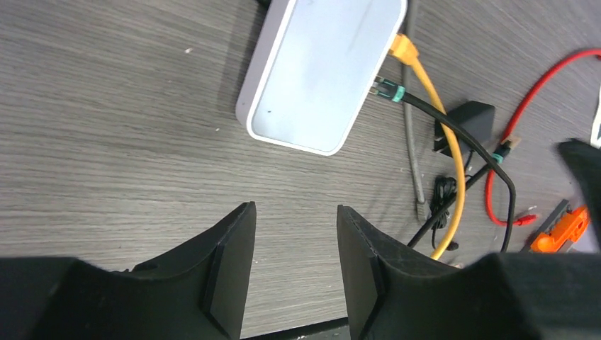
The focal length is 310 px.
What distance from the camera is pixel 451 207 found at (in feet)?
1.133

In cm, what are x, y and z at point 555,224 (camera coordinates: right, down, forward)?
(45.5, 9.6, 54.1)

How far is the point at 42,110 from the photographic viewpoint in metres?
0.137

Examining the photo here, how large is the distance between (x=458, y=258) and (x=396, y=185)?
0.695 ft

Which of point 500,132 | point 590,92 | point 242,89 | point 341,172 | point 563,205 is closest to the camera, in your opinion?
point 242,89

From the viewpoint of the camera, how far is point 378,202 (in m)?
0.283

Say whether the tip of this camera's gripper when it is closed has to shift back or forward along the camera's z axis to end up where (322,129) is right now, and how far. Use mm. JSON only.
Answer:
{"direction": "forward", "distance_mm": 39}

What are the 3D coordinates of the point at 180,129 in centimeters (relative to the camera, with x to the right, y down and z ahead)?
(-6.7, -2.3, 17.1)

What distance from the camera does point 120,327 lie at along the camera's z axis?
0.143 ft

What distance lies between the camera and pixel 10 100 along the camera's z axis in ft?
0.429

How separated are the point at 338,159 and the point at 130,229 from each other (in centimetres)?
14.9

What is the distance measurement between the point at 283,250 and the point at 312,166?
0.243 feet

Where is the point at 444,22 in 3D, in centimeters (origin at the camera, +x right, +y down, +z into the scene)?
(11.2, -11.6, 23.6)

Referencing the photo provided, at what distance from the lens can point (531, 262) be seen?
3.4 cm

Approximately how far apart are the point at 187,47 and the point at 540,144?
1.500 feet

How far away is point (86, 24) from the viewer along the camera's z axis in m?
0.133

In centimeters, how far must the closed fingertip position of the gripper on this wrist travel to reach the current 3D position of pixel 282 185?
7.3

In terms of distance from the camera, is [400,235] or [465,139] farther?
[400,235]

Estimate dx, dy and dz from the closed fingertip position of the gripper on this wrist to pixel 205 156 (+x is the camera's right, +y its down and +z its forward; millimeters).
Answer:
(-54, -27, 34)

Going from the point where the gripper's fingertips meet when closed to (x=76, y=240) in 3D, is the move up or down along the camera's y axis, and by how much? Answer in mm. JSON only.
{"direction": "down", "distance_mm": 20}

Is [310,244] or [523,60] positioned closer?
[310,244]

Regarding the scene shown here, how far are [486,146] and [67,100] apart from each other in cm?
37.4

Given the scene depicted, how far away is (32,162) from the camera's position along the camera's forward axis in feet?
0.469

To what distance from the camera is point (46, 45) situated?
0.130m

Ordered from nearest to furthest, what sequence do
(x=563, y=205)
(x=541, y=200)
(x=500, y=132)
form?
(x=500, y=132)
(x=541, y=200)
(x=563, y=205)

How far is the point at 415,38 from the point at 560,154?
13.0 centimetres

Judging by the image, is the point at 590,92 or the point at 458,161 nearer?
the point at 458,161
